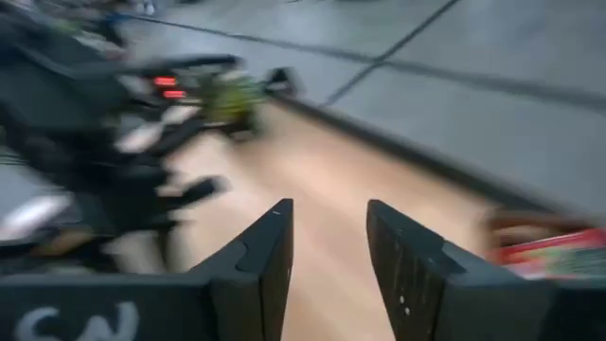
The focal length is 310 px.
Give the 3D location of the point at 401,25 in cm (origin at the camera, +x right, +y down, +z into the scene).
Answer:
(89.0, -128.4, 271.3)

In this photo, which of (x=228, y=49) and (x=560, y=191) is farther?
(x=228, y=49)

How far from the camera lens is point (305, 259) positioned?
342 mm

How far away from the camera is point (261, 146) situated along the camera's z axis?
0.523 m

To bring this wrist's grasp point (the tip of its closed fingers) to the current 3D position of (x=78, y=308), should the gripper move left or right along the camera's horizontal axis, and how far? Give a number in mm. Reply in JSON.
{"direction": "left", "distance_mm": 36}

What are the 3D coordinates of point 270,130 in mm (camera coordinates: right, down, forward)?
(-56, -71, 549)

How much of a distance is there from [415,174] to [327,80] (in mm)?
2239

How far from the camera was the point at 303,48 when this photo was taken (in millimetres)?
3089

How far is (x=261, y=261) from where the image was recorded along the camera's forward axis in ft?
0.213

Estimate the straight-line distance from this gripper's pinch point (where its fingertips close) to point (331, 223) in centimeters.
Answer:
26.0

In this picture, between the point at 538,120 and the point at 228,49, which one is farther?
the point at 228,49

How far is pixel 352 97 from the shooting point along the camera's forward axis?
2.175 m

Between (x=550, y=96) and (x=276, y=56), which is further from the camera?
(x=276, y=56)

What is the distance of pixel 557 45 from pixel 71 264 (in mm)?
2446

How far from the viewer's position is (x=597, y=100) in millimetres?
1436

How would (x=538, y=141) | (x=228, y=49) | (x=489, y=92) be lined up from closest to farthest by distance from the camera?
1. (x=538, y=141)
2. (x=489, y=92)
3. (x=228, y=49)

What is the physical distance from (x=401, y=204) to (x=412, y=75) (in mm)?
1999

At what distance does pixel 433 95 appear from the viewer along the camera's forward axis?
6.169 ft

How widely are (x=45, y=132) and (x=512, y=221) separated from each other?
13.19 inches

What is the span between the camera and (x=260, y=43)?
363.8 centimetres

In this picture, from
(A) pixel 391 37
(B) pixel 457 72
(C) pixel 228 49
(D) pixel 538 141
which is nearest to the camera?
(D) pixel 538 141

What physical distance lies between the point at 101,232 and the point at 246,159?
29.0 cm

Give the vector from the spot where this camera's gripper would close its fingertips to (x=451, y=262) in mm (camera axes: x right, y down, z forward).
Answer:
(21, 1, -44)

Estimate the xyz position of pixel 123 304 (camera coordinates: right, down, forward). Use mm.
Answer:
(-20, 15, 35)

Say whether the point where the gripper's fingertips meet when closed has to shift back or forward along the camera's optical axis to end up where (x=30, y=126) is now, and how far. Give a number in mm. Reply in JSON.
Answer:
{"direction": "forward", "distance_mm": 73}

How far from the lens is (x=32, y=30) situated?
18.9cm

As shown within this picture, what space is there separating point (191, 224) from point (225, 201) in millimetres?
58
